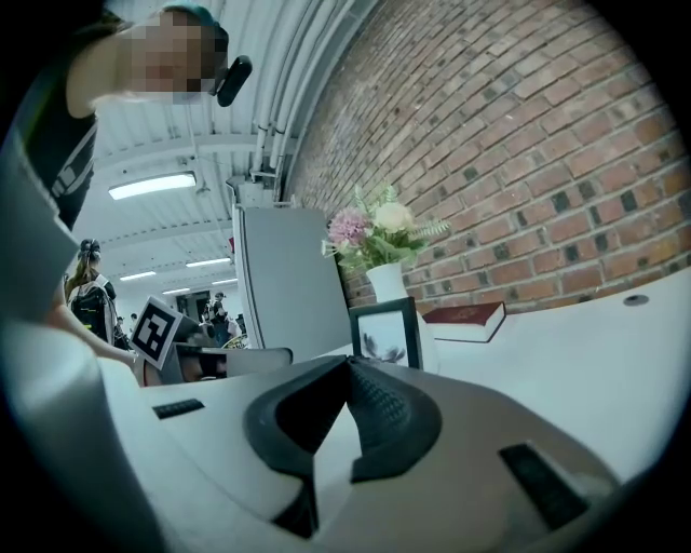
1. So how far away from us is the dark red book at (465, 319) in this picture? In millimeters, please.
320 mm
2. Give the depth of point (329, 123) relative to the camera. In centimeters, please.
92.5 cm
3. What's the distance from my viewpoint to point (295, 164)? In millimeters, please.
1671 mm
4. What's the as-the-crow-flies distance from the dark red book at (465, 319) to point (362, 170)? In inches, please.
31.0 in
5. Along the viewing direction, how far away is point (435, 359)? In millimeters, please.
214 mm
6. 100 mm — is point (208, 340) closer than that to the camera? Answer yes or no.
no
